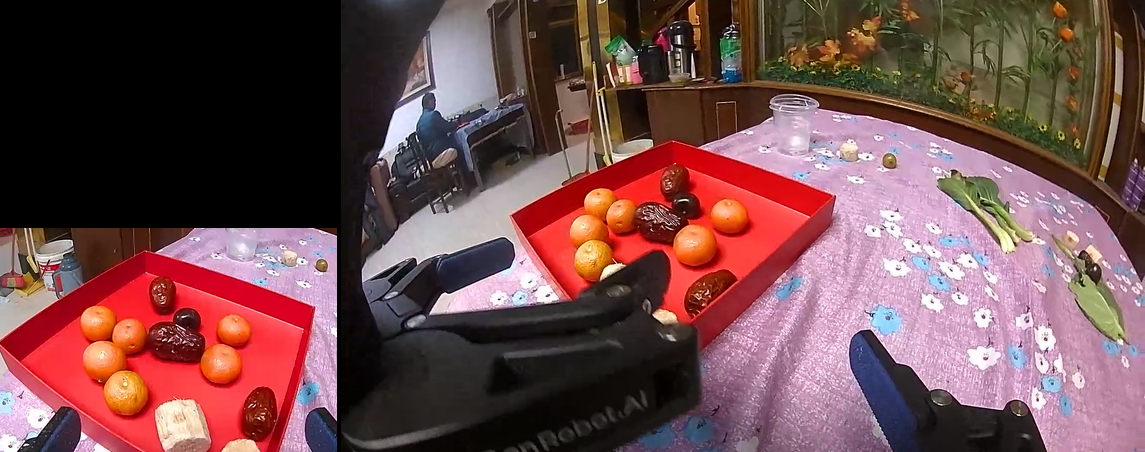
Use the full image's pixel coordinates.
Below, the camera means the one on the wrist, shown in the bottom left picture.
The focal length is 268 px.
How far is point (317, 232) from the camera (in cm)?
65.9
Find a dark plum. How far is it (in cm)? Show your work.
Pixel: (187, 318)
Opposite edges: (175, 313), (201, 324)
Span in the image = √((201 − 175)² + (324 − 313)²) = 28 px
Physical span ≈ 2.8 cm
Distance = focal length × physical span / span in the image = 268 × 2.8 / 28 = 26.8 cm
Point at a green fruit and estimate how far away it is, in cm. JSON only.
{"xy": [321, 264], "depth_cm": 45.3}
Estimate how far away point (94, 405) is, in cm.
19.7
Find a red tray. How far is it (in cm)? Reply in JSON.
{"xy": [299, 316], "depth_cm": 30.0}
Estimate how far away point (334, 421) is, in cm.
9.2
